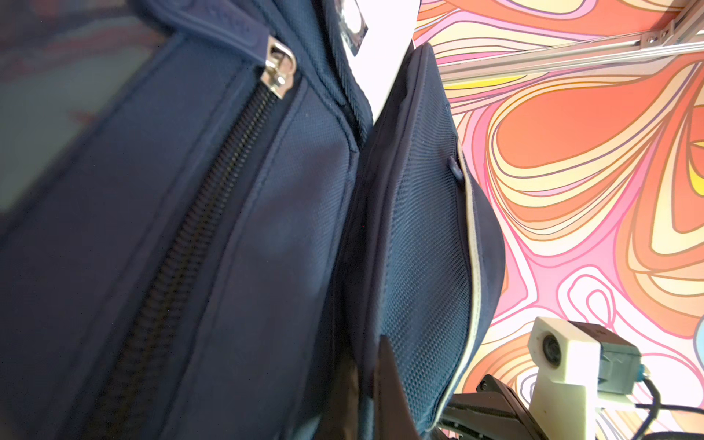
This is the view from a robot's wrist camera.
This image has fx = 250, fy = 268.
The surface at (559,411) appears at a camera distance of 17.2 cm.
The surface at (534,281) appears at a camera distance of 53.7 cm.
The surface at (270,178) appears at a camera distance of 7.3 cm.
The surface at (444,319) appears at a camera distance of 11.9 cm.
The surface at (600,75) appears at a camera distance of 51.5 cm.
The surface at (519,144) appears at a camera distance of 57.3 cm.
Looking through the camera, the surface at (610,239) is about 48.7 cm away.
